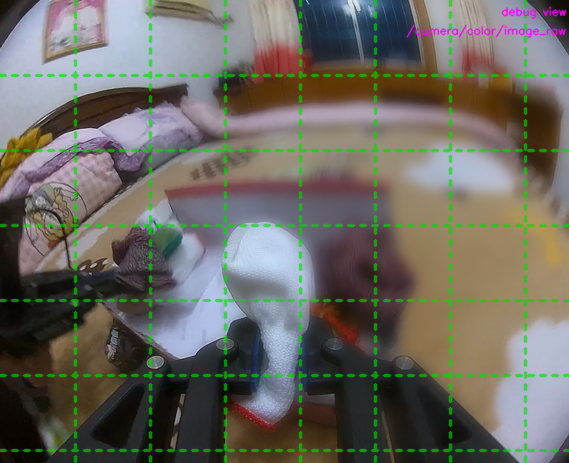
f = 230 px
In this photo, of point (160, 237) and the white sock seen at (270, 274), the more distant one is point (160, 237).
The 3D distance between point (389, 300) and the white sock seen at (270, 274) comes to 7.6 centimetres.
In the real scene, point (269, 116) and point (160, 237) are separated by 100.1 centimetres, point to point.
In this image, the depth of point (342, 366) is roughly 6.4 centimetres.
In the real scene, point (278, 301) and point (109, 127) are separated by 115.8 centimetres, point to point.
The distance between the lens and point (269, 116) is 103.2 centimetres.
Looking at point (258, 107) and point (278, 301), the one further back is point (258, 107).
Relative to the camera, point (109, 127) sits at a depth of 74.2 centimetres.
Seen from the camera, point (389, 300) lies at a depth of 11.6 centimetres.
